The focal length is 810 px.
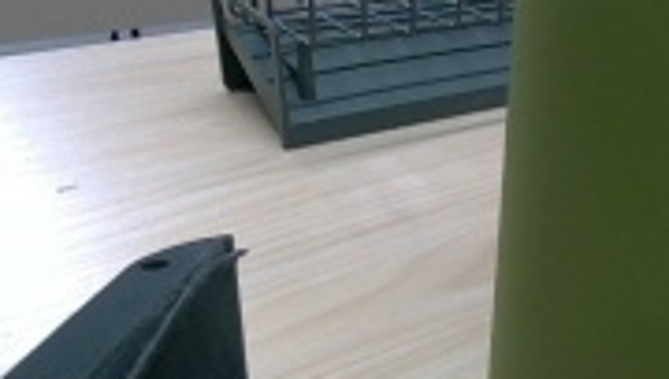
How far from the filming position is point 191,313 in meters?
0.087

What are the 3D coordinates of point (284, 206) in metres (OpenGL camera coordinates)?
(-0.019, -0.007, -0.348)

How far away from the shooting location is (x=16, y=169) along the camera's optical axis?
38.7 cm

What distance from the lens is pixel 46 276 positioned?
0.305 metres

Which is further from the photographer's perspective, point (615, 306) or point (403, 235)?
point (403, 235)

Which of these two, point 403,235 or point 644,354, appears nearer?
point 644,354

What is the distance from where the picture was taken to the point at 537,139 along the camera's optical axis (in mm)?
119

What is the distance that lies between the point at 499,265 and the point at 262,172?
24.4cm

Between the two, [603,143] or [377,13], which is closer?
[603,143]

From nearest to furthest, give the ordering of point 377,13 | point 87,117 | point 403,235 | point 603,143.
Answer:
point 603,143 → point 403,235 → point 87,117 → point 377,13

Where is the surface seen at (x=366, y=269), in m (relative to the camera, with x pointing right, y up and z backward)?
(0.013, -0.030, -0.301)

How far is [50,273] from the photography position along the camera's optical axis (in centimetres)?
30.7

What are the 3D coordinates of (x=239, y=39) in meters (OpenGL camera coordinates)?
(-0.046, 0.077, -0.435)

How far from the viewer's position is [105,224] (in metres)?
0.340

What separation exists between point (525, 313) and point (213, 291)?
61mm

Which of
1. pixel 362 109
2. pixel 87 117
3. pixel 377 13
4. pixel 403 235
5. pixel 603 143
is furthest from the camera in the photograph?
pixel 377 13

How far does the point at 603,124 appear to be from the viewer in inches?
4.20

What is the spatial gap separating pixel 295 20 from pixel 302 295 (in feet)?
0.695

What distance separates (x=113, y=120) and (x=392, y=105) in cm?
14.3

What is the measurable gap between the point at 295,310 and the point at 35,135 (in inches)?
8.04

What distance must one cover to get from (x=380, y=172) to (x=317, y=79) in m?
0.076

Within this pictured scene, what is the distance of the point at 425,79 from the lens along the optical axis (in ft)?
1.429

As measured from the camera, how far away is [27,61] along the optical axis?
532 millimetres
